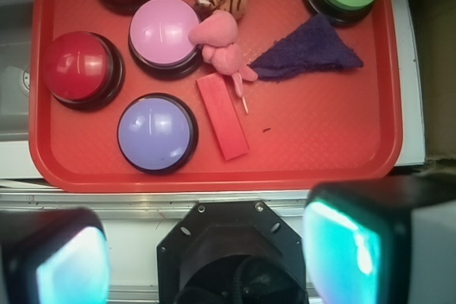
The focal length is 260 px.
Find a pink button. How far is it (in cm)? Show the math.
Position in the image: (164, 33)
Opposite edges: (129, 33), (188, 35)
Size in the image = sqrt((188 - 129)**2 + (35 - 33)**2) = 59 px
Real size ~ 5.9 cm
Distance = focal length * real size / size in the image = 260 * 5.9 / 59 = 26.0 cm
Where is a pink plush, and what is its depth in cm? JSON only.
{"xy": [222, 48], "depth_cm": 25.2}
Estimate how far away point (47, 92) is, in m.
0.278
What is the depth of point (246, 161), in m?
0.285
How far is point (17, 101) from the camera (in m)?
0.282
